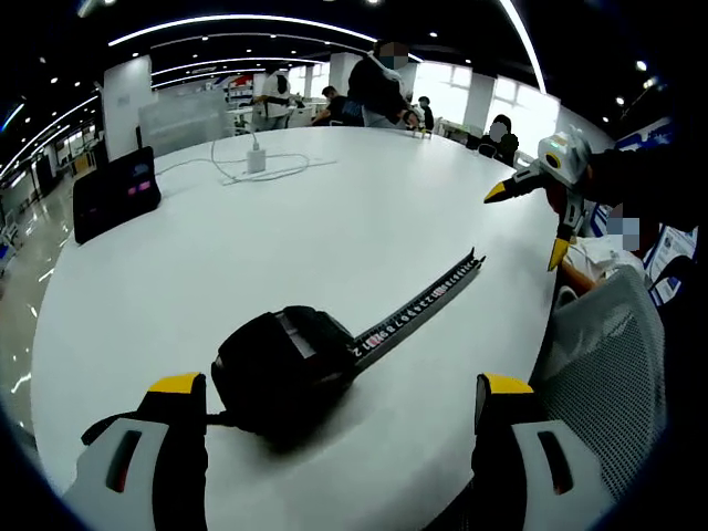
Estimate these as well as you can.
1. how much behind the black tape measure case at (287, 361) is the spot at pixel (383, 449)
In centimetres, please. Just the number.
4.0
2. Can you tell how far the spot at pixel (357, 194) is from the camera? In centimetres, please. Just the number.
44.1
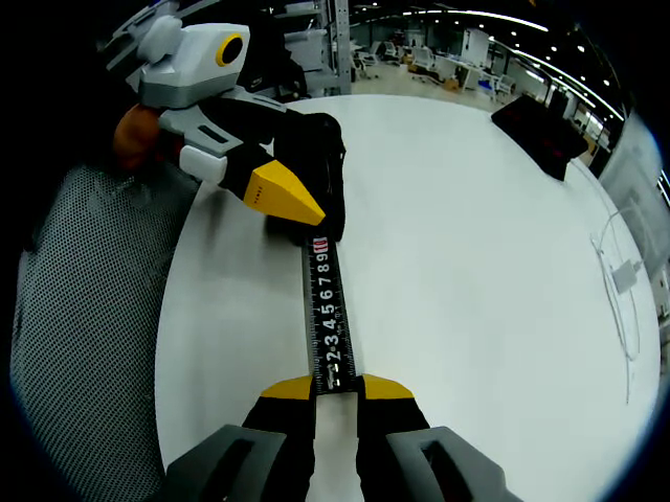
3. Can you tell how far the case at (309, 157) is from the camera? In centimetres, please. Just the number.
15.2
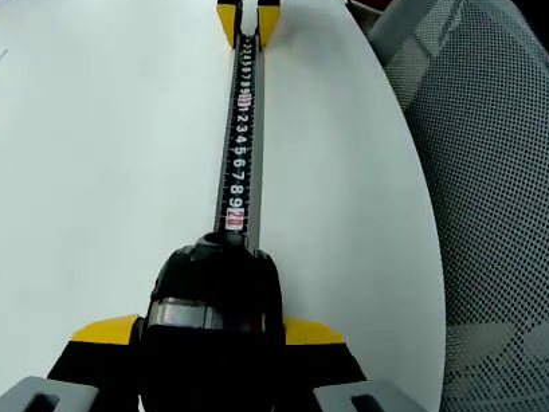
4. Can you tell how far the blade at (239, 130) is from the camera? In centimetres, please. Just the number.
20.7
